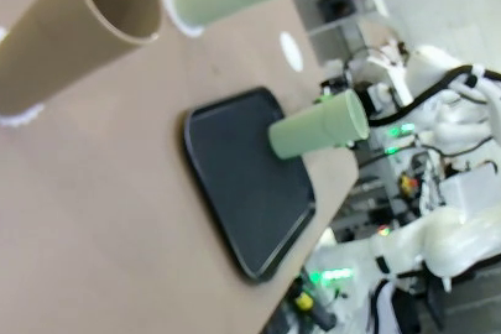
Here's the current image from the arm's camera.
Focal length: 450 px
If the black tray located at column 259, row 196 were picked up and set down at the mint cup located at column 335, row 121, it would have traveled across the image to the right.
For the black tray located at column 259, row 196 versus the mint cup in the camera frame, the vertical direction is down.
